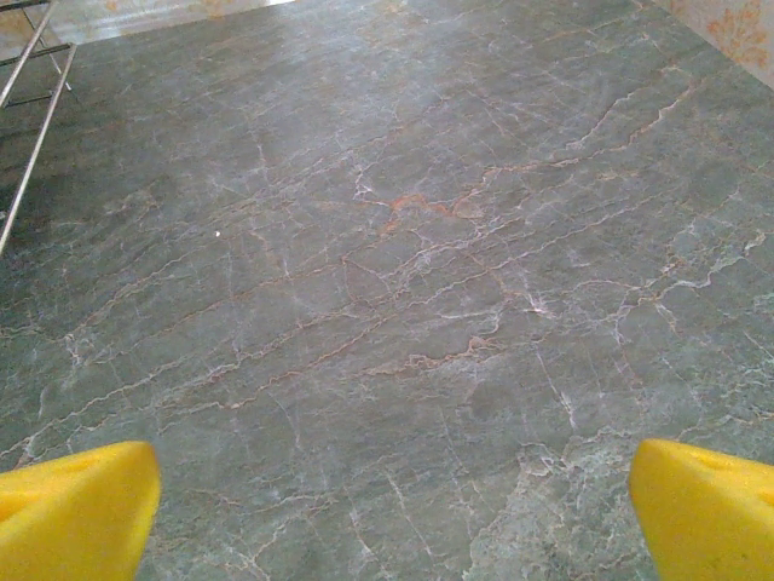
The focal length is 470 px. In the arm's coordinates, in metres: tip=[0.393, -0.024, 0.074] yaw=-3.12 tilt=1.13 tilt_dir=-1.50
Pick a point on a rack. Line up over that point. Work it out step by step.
Rack: at (46, 51)
Going straight down, the gripper lands at: (418, 530)
Gap right in the image ≈ -0.264 m
Gap up in the image ≈ 0.328 m
Image right, in the arm's axes = (cos(yaw), sin(yaw)) = (cos(-3.12), sin(-3.12)) = (-1.000, -0.022)
Image up, in the arm's axes = (-sin(yaw), cos(yaw)) = (0.022, -1.000)
Move = gap right × image right + gap up × image up = -0.264 × (-1.000, -0.022) + 0.328 × (0.022, -1.000) = (0.271, -0.322) m
New position = tip + move = (0.393, -0.024) + (0.271, -0.322) = (0.664, -0.346) m
Distance to move = √(0.271² + (-0.322)²) = 0.421 m
Lined up before the move (within 0.02 m)? 0.421 ≥ 0.02, so no
